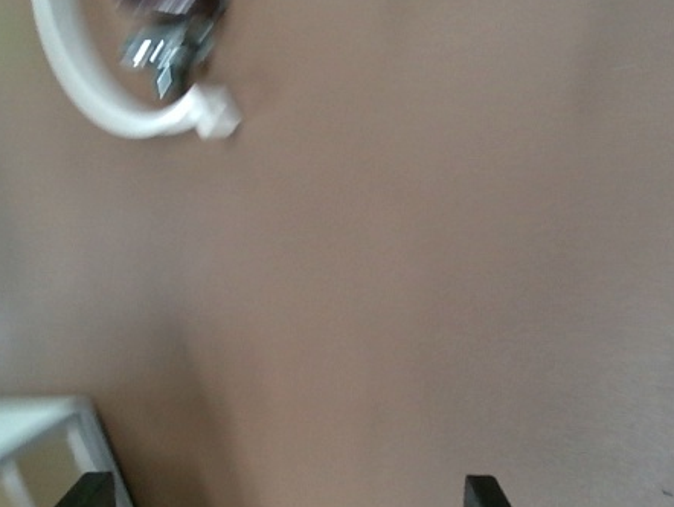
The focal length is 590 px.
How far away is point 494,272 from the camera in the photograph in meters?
0.305

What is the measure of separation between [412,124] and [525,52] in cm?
6.3

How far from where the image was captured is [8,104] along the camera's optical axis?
1.540ft

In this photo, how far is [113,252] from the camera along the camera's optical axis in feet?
1.496

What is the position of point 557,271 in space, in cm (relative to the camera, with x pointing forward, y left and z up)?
(28.8, -10.7, -0.9)

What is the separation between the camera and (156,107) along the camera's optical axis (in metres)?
0.389

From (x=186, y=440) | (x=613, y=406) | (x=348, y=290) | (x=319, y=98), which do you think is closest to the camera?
(x=613, y=406)

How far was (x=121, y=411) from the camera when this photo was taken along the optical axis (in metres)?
0.517

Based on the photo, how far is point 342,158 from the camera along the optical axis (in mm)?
331

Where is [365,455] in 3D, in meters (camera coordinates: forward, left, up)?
(0.386, -0.019, -0.134)

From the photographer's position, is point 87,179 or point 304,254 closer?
point 304,254

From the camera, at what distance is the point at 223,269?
1.319 ft

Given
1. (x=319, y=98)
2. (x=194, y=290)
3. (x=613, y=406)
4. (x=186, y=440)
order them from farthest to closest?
(x=186, y=440), (x=194, y=290), (x=319, y=98), (x=613, y=406)

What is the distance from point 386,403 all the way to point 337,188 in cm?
13.6

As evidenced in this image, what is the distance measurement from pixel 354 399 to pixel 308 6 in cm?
23.2

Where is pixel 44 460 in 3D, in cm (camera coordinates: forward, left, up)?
(50.6, 25.8, -18.3)

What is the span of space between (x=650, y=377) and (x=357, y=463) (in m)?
0.193

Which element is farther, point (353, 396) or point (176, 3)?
point (353, 396)

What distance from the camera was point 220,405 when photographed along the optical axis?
444 millimetres

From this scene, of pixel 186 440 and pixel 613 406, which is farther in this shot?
pixel 186 440

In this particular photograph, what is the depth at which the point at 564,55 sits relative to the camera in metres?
0.260

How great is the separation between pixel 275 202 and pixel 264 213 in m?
0.012

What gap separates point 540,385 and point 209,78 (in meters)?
0.259
